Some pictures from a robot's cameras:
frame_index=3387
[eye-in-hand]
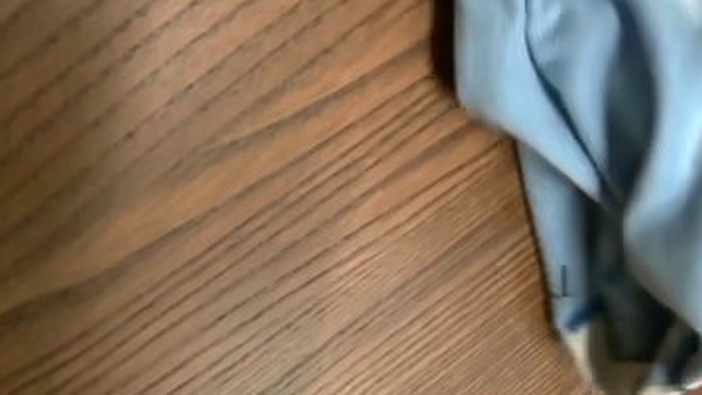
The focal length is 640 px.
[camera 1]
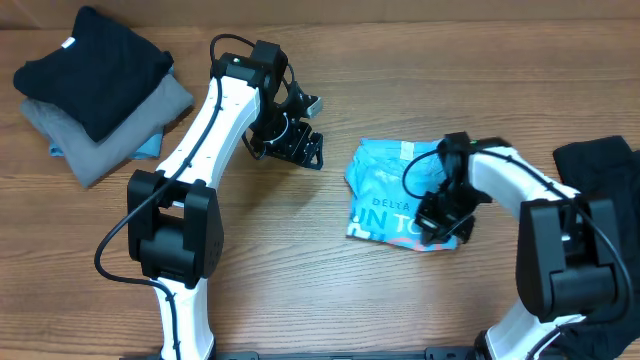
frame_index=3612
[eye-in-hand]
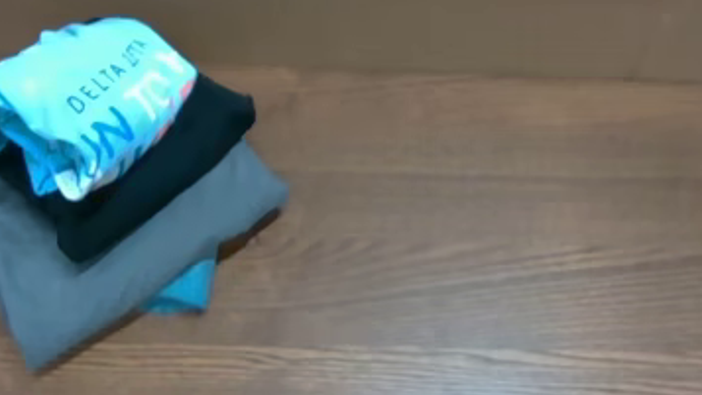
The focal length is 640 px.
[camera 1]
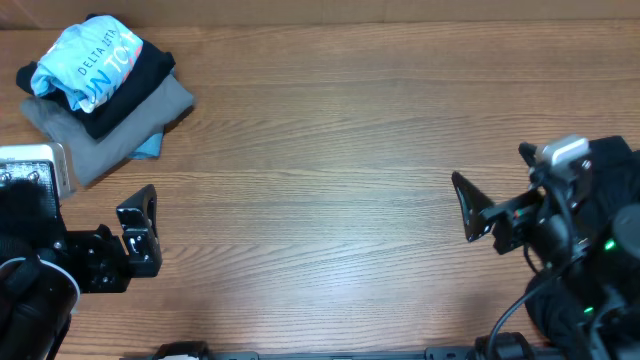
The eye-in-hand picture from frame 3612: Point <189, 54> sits 80.3 cm from the camera.
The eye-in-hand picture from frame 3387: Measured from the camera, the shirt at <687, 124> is 19.5 cm away.
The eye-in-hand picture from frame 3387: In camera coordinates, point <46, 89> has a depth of 15.4 cm.
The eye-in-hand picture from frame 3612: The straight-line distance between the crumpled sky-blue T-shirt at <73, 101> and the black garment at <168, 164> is 10.5 cm.
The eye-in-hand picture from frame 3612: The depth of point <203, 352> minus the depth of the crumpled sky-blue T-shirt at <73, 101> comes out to 8.8 cm.
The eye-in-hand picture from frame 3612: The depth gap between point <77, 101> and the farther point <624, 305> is 12.7 cm.
